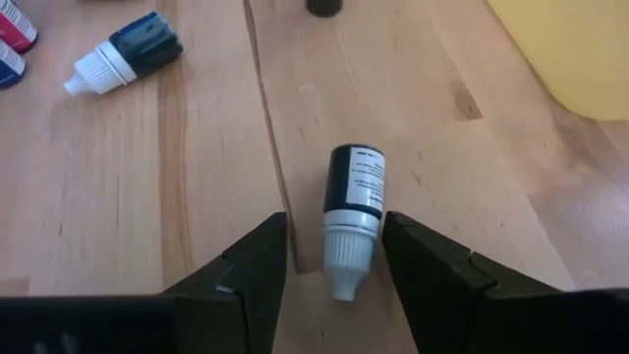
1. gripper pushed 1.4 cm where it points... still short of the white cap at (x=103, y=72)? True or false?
True.
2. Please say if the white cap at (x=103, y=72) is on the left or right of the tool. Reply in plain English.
Horizontally, the white cap at (x=103, y=72) is offset from the gripper to the left.
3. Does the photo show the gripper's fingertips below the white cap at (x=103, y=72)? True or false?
True.
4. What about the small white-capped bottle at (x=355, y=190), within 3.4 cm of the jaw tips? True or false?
True.
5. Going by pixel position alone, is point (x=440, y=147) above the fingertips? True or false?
True.
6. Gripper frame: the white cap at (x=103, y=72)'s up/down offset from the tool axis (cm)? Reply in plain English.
On the wrist cam picture, the white cap at (x=103, y=72) is away from where the fingers aim, vertically, by 5.0 cm up.
